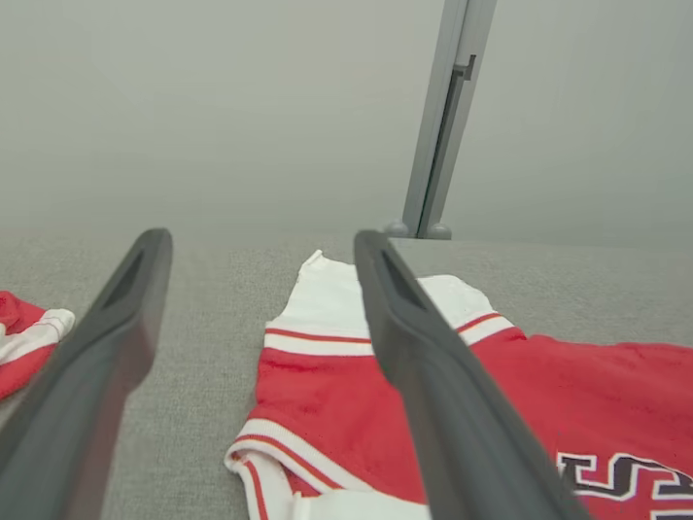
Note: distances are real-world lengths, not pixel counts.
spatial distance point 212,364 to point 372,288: 8 inches
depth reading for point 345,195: 29 inches
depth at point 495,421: 3 inches
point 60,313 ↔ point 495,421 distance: 12 inches
